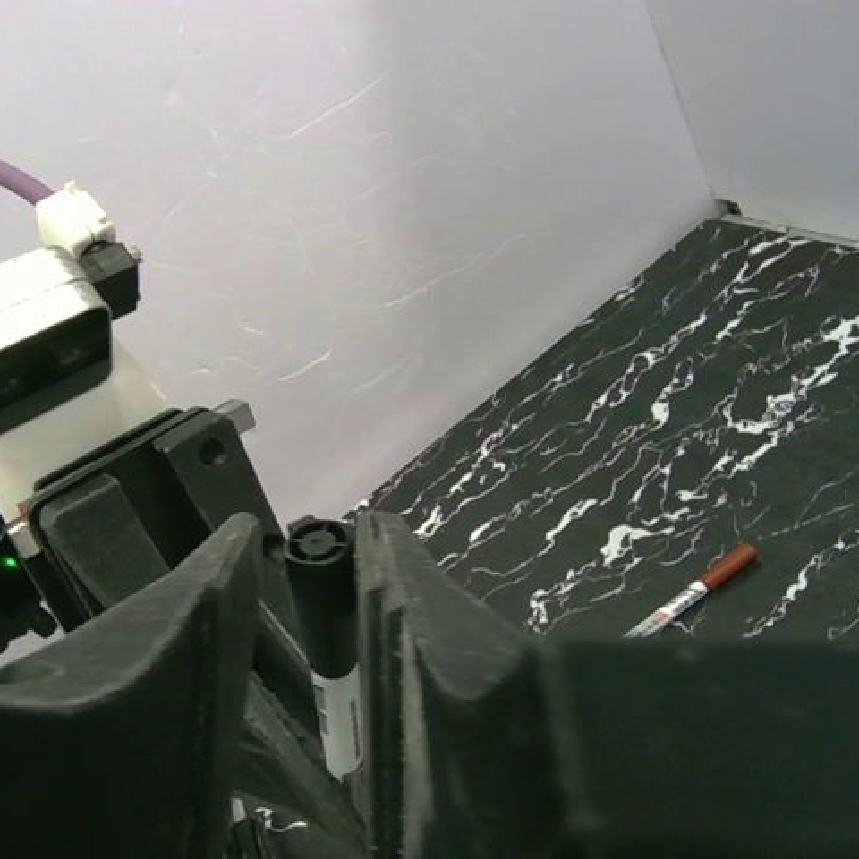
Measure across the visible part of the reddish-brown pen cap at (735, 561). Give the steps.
Actual size ≈ 4.2 cm
Edge pixels: (703, 584), (754, 548)
Size in the image = √((754 − 703)² + (584 − 548)²) = 62 px
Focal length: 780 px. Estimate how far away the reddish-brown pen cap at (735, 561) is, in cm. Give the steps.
Distance from the camera = focal length × actual size / size in the image = 780 × 4.2 / 62 = 52.8 cm
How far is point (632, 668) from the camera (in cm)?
3.4
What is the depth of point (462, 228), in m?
0.771
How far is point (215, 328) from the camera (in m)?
0.726
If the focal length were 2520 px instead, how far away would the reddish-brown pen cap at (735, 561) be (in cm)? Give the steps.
Distance from the camera = focal length × actual size / size in the image = 2520 × 4.2 / 62 = 170.7 cm
